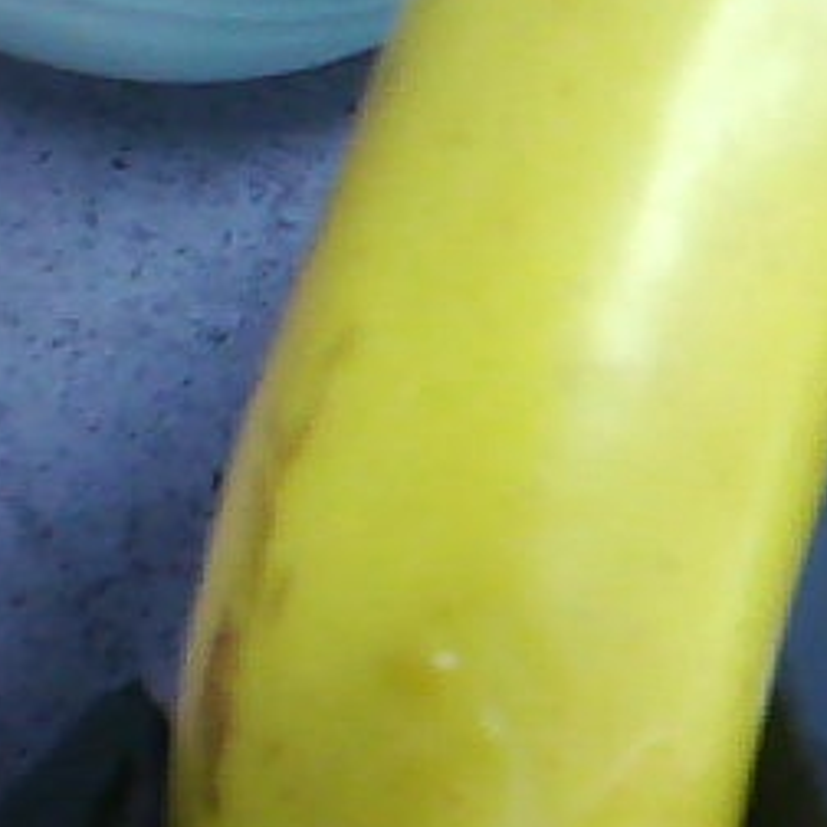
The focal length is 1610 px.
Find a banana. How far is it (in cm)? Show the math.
Pixel: (543, 438)
Opposite edges: (237, 449), (791, 588)
Size in the image = √((791 - 237)² + (588 - 449)²) = 571 px
Physical size ≈ 3.7 cm
Depth = focal length × physical size / size in the image = 1610 × 3.7 / 571 = 10.4 cm
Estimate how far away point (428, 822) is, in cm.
9.3
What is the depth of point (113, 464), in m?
0.269
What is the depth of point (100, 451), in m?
0.270
